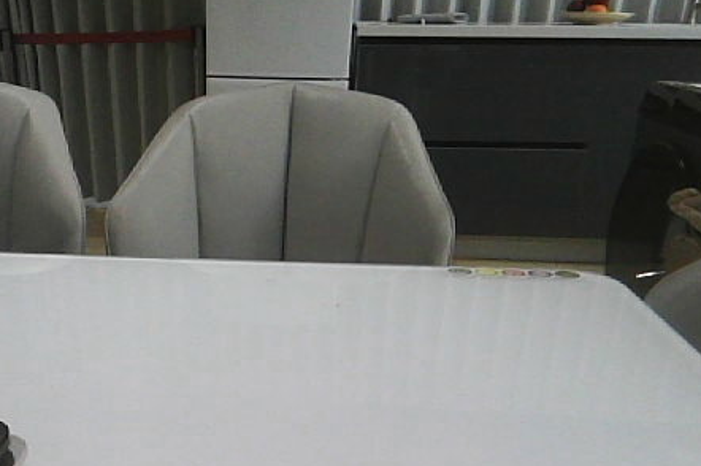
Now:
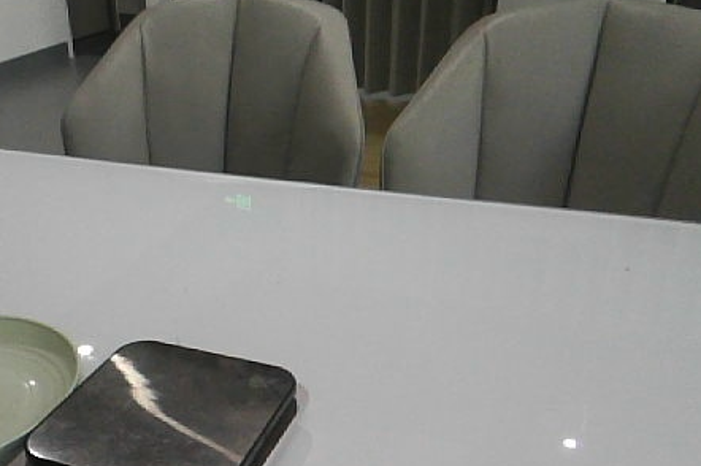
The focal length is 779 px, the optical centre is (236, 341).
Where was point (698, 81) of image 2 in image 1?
[376, 150]
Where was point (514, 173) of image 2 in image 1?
[234, 242]
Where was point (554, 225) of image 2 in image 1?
[271, 274]
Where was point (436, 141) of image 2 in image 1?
[158, 214]
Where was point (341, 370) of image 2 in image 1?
[69, 421]
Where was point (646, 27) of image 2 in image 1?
[327, 107]
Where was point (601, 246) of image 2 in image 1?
[314, 287]
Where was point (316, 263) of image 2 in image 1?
[38, 324]
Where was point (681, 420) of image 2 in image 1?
[401, 423]
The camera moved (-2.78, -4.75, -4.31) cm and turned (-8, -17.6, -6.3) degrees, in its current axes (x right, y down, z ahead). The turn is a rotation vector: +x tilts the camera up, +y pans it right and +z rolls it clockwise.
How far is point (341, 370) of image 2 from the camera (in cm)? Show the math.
In image 1: (69, 421)
Lens distortion: small
Corrected for the turn = (69, 421) rotated by (8, 17.6, 6.3) degrees = (309, 306)
Shift in y = 306 - 370 = -64 px
Pixels from centre = 306 - 341 = -35 px
Depth = (focal length * move down - pixels from centre * move ahead) / shift = (779 * (-4.75) - (-35) * (-4.31)) / (-64) = (-3700.25 - 150.85) / (-64) = -3851.1 / (-64) = 60.2 cm
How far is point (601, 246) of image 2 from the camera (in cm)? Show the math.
In image 1: (314, 287)
Lens distortion: small
Corrected for the turn = (314, 287) rotated by (8, 17.6, 6.3) degrees = (589, 190)
Shift in y = 190 - 246 = -56 px
Pixels from centre = 190 - 341 = -151 px
Depth = (focal length * move down - pixels from centre * move ahead) / shift = (779 * (-4.75) - (-151) * (-4.31)) / (-56) = (-3700.25 - 650.81) / (-56) = -4351.06 / (-56) = 77.7 cm
